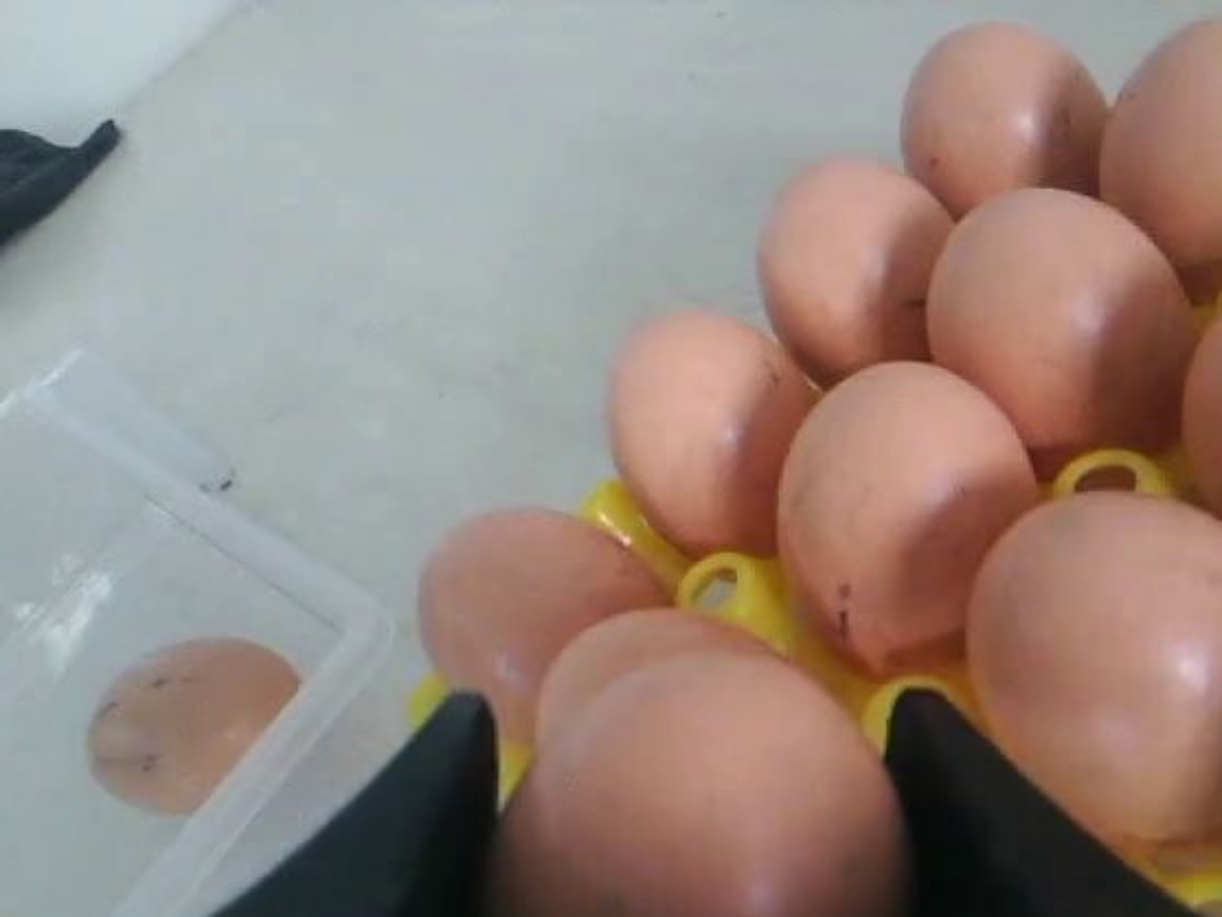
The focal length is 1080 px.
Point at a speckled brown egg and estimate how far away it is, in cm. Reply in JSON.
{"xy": [709, 400], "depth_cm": 20.0}
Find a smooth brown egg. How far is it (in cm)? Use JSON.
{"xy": [1152, 668], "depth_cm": 12.6}
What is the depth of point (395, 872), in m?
0.083
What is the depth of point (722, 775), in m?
0.088
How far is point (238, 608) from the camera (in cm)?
35.6
